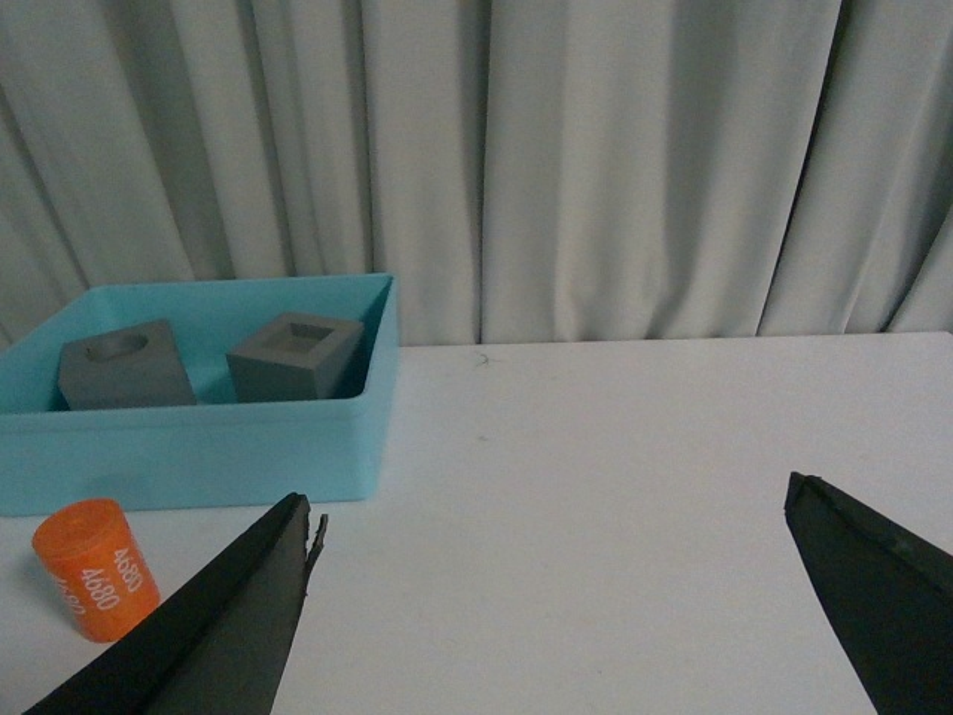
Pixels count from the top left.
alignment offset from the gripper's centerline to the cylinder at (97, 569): 0.229 meters left and 0.204 meters down
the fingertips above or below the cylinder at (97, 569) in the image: above
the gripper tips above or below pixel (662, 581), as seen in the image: above
